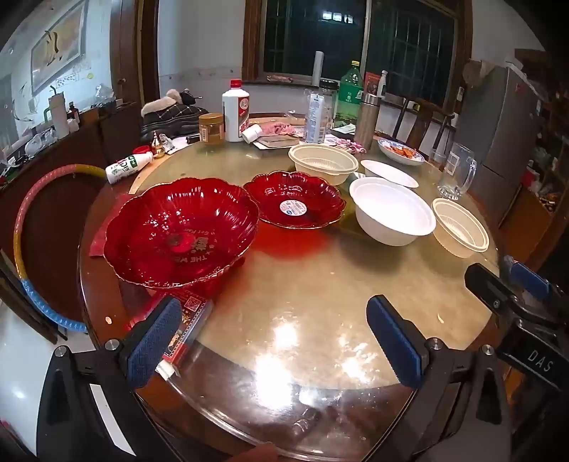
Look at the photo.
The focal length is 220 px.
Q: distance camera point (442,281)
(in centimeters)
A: 29 cm, roughly.
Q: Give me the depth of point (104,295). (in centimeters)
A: 24 cm, roughly.
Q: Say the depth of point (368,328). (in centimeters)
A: 24 cm or so.
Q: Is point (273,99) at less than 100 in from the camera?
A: yes
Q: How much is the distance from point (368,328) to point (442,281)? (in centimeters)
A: I'd say 19 cm.
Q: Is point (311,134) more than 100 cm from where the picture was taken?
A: no
